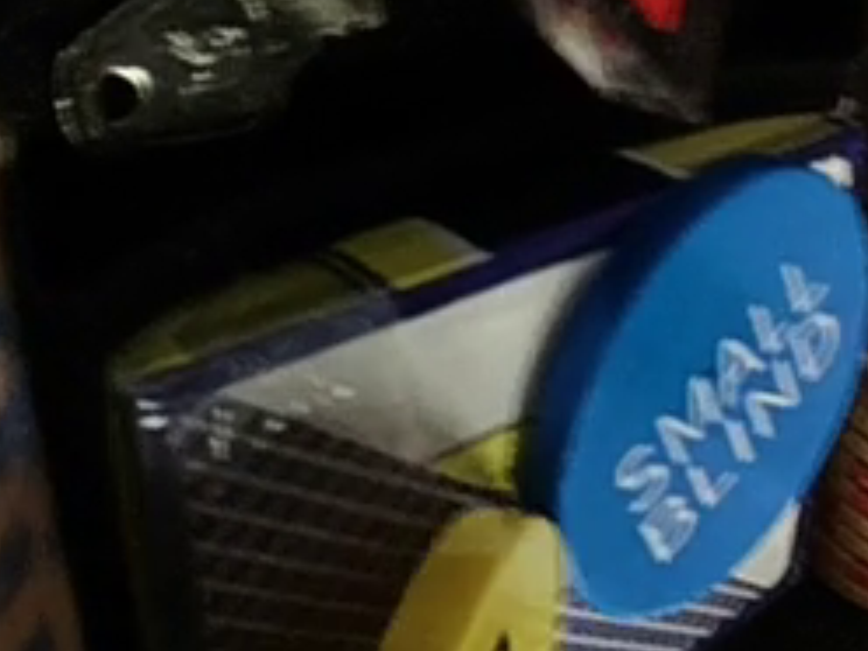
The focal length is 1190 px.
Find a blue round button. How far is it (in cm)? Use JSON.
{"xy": [701, 376], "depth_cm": 11.0}
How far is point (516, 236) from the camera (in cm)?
9.9
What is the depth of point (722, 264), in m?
0.108
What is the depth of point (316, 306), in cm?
8.8
